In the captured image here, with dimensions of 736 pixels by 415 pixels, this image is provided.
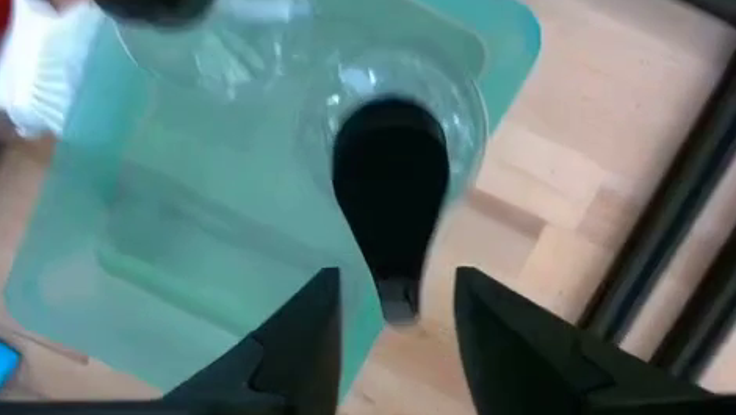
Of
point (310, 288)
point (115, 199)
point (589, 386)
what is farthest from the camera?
point (115, 199)

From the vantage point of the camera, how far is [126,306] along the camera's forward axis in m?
0.33

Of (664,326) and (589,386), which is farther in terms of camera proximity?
(664,326)

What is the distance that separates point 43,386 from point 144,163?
18.0cm

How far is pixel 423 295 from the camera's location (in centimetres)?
32.7

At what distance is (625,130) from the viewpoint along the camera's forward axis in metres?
0.30

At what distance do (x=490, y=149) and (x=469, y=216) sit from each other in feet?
0.14

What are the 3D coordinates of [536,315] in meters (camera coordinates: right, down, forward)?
(0.027, 0.017, 0.082)

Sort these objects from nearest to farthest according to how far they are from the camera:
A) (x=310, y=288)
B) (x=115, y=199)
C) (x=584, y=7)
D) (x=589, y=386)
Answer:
(x=589, y=386) → (x=310, y=288) → (x=584, y=7) → (x=115, y=199)

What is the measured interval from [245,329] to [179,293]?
0.161 ft

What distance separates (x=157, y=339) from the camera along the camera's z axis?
0.34 metres

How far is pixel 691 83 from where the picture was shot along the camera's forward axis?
0.964 ft

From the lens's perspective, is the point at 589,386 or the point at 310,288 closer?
the point at 589,386

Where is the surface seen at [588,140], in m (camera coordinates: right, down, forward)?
(0.130, -0.040, 0.302)

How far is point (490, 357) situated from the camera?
0.09 metres

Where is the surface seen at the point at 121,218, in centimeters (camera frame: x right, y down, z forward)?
(-15.7, 0.7, 32.1)

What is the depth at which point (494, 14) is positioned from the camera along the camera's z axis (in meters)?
0.28

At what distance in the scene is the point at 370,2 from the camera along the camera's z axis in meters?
0.29

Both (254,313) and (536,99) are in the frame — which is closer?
(536,99)

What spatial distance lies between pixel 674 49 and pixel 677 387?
0.950 ft

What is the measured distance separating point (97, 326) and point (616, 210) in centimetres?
34.3

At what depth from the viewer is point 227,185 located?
1.032 feet

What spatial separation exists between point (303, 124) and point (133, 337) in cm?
18.5
